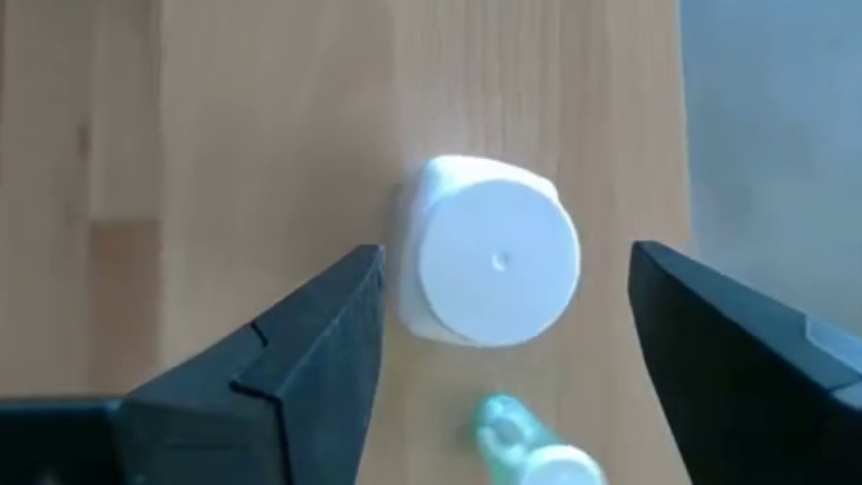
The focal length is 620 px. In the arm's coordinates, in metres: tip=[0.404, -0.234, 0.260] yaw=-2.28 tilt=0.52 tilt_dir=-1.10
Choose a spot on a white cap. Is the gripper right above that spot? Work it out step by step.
White cap: at (563, 478)
Where the gripper would land: (474, 261)
Error right in the picture: about 0.030 m
Error up in the picture: about -0.058 m
Picture right, in the arm's axes = (cos(yaw), sin(yaw)) = (cos(-2.28), sin(-2.28)) = (-0.651, -0.759)
Picture up, in the arm's axes = (-sin(yaw), cos(yaw)) = (0.759, -0.651)
Move = error right * picture right + error up * picture up = 0.030 * (-0.651, -0.759) + (-0.058) * (0.759, -0.651) = (-0.064, 0.015) m
New position = tip + move = (0.404, -0.234) + (-0.064, 0.015) = (0.340, -0.219) m
Length of the move = sqrt((-0.064)^2 + 0.015^2) = 0.066 m
Lined up (within 0.02 m)? 0.066 >= 0.02, so no
